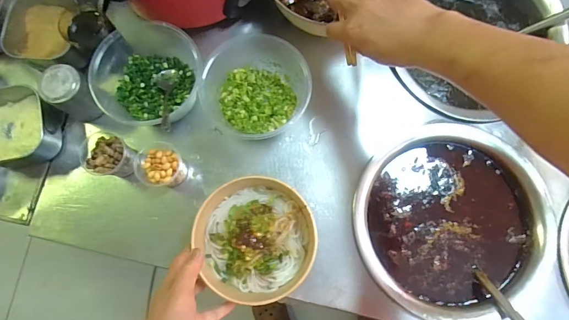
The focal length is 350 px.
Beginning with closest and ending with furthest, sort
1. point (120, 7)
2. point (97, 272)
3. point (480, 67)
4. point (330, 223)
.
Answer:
point (480, 67) → point (330, 223) → point (120, 7) → point (97, 272)

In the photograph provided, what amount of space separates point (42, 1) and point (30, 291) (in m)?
1.127

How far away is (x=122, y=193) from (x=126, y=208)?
22 millimetres

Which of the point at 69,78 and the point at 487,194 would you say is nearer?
the point at 69,78

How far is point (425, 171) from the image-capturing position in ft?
1.700

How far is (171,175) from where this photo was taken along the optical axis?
0.461 meters

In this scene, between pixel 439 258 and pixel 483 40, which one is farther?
pixel 439 258

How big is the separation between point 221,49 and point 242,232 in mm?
246

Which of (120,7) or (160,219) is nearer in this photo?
(160,219)

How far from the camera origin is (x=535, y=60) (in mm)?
243

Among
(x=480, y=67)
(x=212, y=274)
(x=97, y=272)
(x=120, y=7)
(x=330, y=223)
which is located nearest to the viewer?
(x=480, y=67)

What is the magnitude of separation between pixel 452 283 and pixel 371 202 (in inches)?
6.21

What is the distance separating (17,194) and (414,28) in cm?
56.5

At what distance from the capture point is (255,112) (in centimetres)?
50.1

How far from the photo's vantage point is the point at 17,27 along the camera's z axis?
540mm

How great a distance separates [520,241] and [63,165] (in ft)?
2.187

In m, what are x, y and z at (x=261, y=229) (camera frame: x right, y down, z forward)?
(-0.027, 0.084, 0.423)

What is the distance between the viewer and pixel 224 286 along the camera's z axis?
1.407ft

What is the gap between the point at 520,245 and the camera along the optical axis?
1.634 feet

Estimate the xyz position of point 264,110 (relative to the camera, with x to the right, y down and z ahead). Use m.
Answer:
(-0.029, -0.071, 0.503)

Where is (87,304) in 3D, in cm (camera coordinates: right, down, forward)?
(-73.8, 54.4, 132.1)

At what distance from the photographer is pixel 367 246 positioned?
18.89 inches

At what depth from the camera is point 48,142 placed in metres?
0.494
